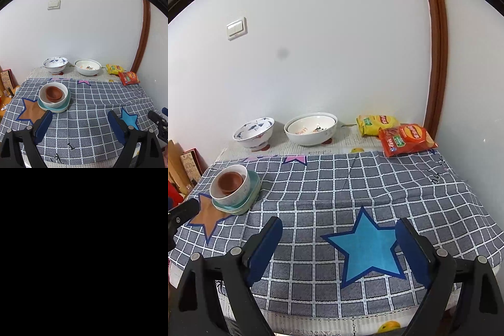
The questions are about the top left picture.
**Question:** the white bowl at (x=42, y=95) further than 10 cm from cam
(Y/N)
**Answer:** Y

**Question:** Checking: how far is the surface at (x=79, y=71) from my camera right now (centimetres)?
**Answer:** 52.0 cm

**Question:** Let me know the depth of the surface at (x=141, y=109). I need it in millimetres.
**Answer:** 360 mm

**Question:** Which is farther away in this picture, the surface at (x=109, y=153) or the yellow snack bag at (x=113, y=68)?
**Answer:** the yellow snack bag at (x=113, y=68)

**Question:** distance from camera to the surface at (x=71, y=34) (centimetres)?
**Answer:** 49.9 cm

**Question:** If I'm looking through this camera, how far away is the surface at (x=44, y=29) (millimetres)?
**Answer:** 430 mm

